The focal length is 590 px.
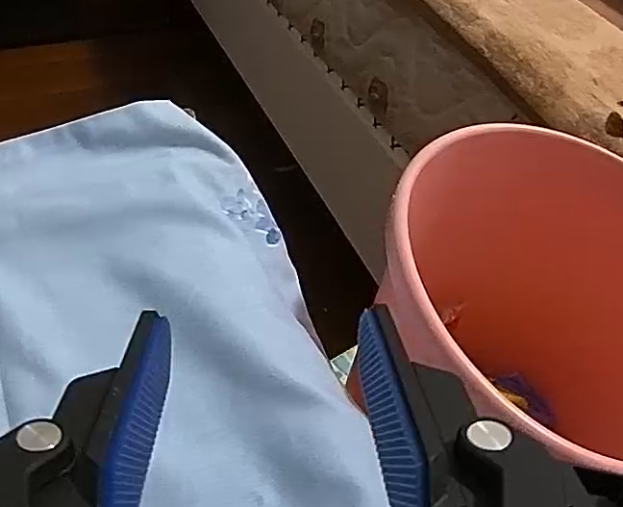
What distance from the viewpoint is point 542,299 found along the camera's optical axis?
39.1 cm

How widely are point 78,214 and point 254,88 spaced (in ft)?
2.569

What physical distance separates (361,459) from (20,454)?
0.158 m

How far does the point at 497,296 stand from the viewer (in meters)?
0.401

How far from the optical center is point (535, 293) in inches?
15.36

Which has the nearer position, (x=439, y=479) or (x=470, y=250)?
(x=439, y=479)

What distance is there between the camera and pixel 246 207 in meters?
0.301

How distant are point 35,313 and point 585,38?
1.694ft

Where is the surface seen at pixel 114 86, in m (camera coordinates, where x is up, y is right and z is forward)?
(0.333, -0.396, 1.113)

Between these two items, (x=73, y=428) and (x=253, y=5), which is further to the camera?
(x=253, y=5)

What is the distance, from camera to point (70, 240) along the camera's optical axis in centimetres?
24.9

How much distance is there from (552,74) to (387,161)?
26.2cm

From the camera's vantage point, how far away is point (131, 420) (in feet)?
0.282

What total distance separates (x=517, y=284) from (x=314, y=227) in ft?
1.992

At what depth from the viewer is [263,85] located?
95.5cm

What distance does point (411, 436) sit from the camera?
0.279ft

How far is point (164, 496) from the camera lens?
0.194 metres

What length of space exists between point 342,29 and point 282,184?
1.204ft

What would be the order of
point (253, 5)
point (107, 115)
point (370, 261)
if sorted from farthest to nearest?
point (253, 5) > point (370, 261) > point (107, 115)

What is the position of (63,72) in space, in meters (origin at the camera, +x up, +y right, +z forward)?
(0.366, -0.512, 1.106)

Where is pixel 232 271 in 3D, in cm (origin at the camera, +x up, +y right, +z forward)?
(-0.8, -3.5, 25.9)

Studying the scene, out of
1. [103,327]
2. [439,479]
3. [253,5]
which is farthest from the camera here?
[253,5]

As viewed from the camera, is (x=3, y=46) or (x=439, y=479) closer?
(x=439, y=479)
